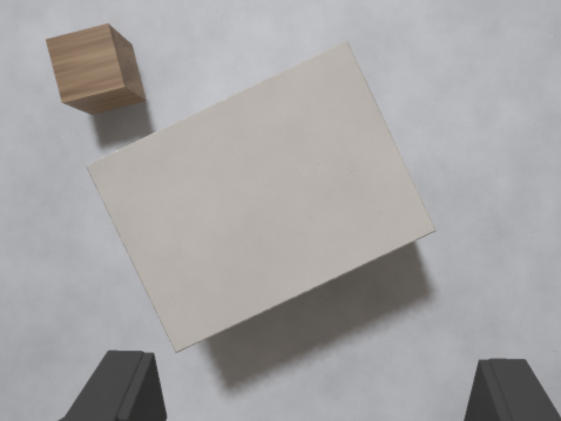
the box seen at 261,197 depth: 259 millimetres.
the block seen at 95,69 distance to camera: 301 millimetres.
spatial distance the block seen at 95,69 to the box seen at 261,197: 130 millimetres.
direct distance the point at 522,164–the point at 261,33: 191 millimetres.
